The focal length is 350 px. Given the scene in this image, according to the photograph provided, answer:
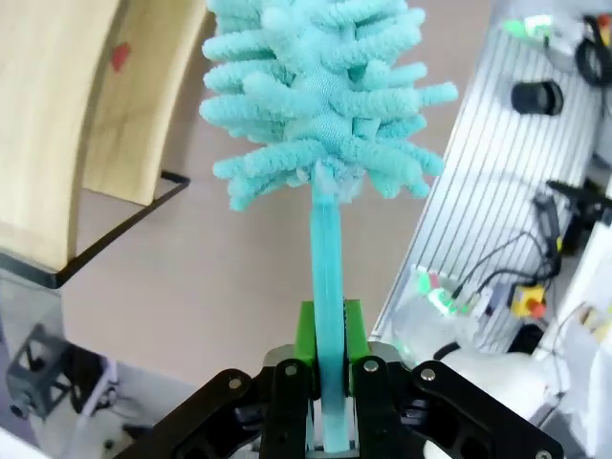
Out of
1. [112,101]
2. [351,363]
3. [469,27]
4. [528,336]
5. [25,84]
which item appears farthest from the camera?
[528,336]

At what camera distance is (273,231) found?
1.808 feet

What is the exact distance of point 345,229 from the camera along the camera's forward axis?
1.822ft

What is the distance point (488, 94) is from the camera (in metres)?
0.637

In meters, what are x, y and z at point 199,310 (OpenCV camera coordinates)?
(-0.190, 0.134, 0.585)

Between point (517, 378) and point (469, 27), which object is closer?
point (517, 378)

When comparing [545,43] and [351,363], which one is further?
[545,43]

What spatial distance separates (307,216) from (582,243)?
74.9cm

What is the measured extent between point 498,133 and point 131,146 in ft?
2.321

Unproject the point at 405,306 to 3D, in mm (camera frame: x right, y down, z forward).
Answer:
(226, 164, 759)

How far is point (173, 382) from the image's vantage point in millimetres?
1732

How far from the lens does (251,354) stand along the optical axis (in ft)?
2.037

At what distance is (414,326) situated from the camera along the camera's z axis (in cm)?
70.7

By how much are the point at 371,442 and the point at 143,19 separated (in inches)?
16.08

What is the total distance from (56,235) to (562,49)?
968 millimetres

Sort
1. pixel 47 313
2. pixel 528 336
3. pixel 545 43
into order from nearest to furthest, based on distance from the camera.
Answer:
1. pixel 545 43
2. pixel 528 336
3. pixel 47 313

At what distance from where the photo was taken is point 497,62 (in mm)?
615

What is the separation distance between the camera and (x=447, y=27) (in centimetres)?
46.3

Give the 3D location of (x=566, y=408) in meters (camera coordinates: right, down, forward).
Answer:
(0.679, 0.456, 0.640)

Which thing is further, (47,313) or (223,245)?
(47,313)

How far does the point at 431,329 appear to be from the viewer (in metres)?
0.659

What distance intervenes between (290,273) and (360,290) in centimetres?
12.8

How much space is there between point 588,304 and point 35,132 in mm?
1071
